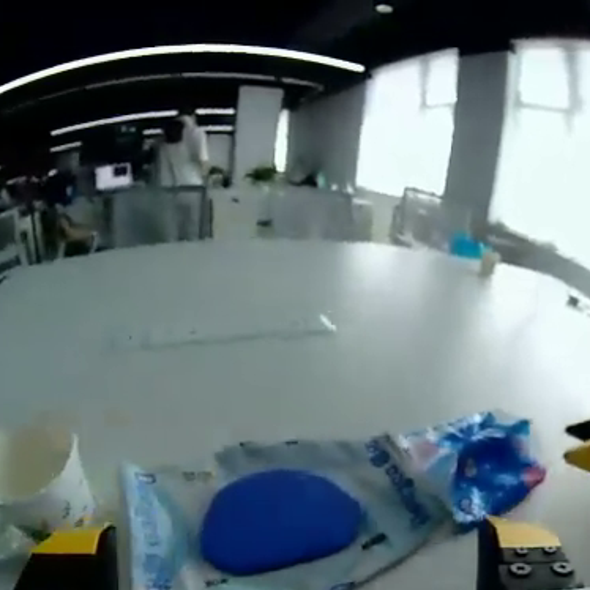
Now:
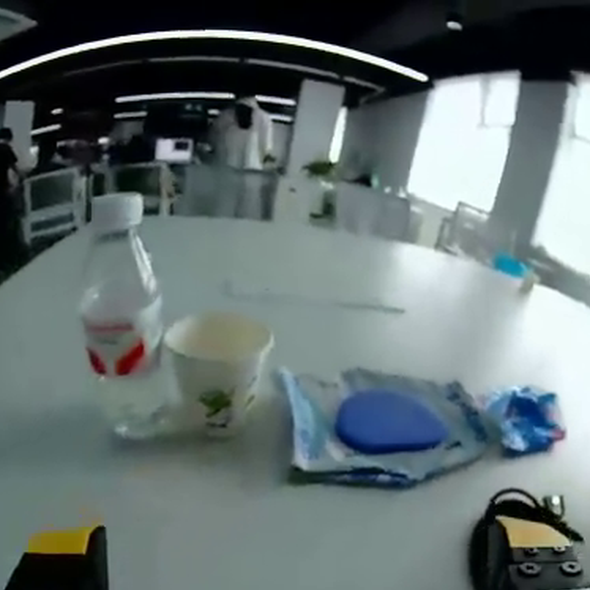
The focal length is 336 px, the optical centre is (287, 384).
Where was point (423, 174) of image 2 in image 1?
[370, 165]
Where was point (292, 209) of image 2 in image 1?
[236, 221]
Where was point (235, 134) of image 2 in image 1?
[164, 153]
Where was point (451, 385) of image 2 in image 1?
[378, 440]
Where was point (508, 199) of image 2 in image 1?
[460, 179]
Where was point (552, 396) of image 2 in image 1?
[526, 423]
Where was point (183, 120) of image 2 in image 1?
[119, 145]
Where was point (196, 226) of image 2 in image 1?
[113, 262]
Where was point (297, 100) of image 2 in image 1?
[236, 108]
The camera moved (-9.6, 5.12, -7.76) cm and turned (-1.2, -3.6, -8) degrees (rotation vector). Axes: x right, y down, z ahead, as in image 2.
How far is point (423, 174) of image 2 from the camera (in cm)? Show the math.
In image 1: (370, 165)
Lens distortion: too large to triangulate
Depth by eye ≈ 340.1 cm
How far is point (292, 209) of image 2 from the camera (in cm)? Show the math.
In image 1: (236, 221)
Lens distortion: too large to triangulate
Depth by eye ≈ 280.4 cm
